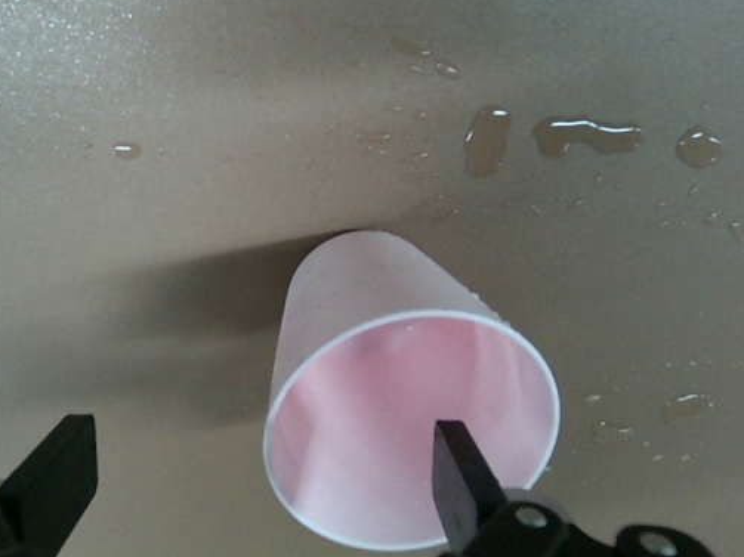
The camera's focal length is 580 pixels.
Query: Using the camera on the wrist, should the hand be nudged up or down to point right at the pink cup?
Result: up
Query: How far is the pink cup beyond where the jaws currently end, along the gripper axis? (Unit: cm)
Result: approx. 6.5cm
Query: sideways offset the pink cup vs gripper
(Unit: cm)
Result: 4.6cm to the right
